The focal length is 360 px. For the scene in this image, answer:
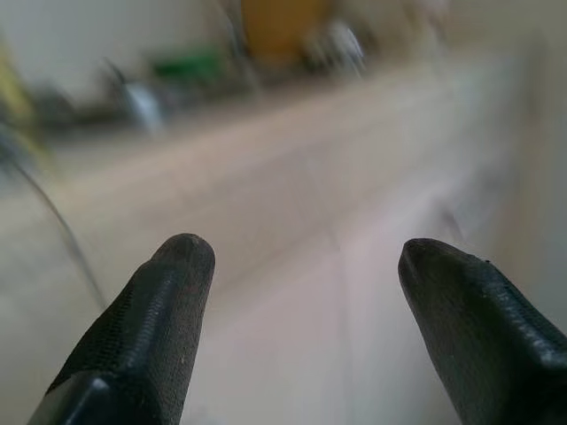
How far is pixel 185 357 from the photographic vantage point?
2.90 inches

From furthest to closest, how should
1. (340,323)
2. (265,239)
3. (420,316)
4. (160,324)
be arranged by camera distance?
(340,323), (265,239), (420,316), (160,324)

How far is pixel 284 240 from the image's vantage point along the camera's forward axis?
0.26m

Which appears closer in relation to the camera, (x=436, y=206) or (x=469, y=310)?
(x=469, y=310)

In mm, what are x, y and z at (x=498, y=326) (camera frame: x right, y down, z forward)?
(37, 20, 62)

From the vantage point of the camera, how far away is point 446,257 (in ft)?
0.27

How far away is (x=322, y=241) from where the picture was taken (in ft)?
0.95

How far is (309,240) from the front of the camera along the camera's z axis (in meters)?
0.28

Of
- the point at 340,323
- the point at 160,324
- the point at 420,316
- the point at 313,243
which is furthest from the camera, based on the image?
the point at 340,323

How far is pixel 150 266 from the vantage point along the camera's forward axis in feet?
0.26

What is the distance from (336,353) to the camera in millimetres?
355

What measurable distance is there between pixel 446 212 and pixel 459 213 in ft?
0.12

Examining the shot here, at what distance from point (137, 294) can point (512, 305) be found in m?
0.07

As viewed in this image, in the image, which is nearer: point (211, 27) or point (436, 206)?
point (436, 206)

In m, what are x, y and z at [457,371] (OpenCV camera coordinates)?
(0.035, 0.032, 0.073)

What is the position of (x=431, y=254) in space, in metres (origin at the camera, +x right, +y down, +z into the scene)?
(0.035, 0.010, 0.088)

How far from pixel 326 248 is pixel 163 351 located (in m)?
0.24

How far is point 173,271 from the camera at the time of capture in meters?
0.07

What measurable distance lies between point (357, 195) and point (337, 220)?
28mm

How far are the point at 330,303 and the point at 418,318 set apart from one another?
0.23 metres

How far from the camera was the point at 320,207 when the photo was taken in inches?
10.78

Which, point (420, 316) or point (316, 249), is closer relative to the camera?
point (420, 316)
